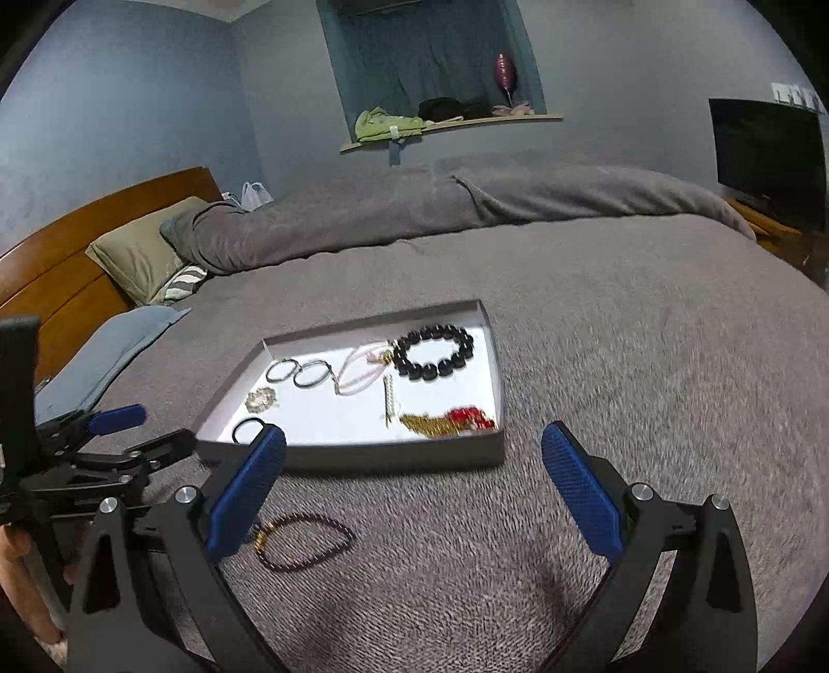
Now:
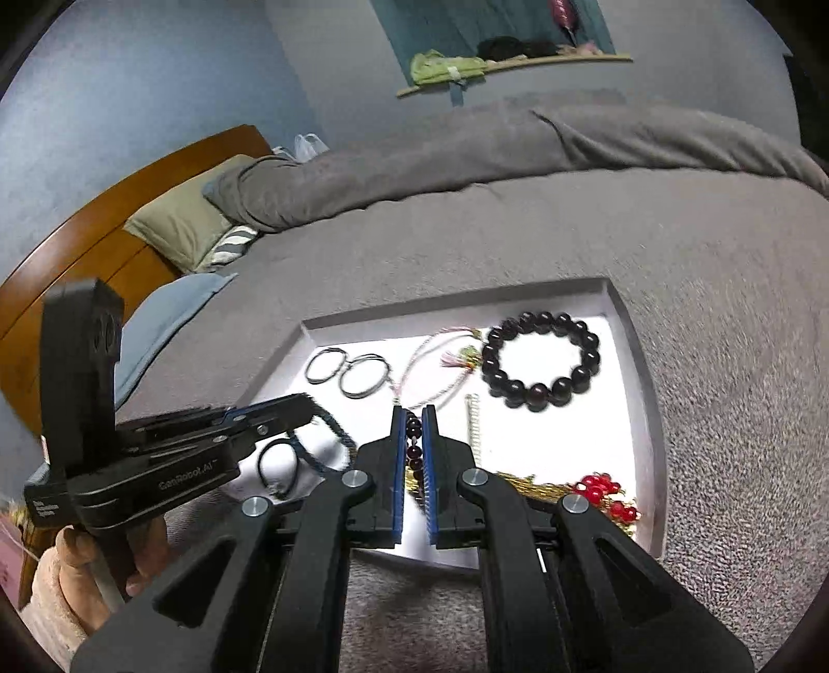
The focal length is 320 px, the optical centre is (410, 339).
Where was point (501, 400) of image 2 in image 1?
[407, 377]
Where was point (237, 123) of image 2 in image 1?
[192, 165]
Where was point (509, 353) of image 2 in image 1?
[412, 351]
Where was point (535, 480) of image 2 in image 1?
[428, 416]
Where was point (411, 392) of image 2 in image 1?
[346, 380]
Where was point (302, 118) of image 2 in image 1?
[253, 166]
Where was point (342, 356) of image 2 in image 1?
[294, 363]
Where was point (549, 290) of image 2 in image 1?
[440, 311]
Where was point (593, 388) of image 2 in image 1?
[467, 365]
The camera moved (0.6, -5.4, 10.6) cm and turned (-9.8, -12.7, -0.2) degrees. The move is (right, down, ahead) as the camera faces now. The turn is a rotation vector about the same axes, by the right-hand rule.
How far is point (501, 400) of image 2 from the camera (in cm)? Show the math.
Same point in image 1: (407, 377)
Lens distortion: small
Without the rotation = (407, 377) rotated by (9.8, 12.7, 0.2) degrees = (479, 322)
Shift in y = 322 - 400 = -78 px
Pixels from centre = 322 - 339 = -17 px
Depth = (focal length * move down - pixels from centre * move ahead) / shift = (320 * (-5.4) - (-17) * 10.6) / (-78) = (-1728 - (-180.2)) / (-78) = -1547.8 / (-78) = 19.8 cm
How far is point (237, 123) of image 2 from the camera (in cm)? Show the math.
Same point in image 1: (192, 165)
Lens distortion: too large to triangulate
Depth by eye ~ 129.7 cm
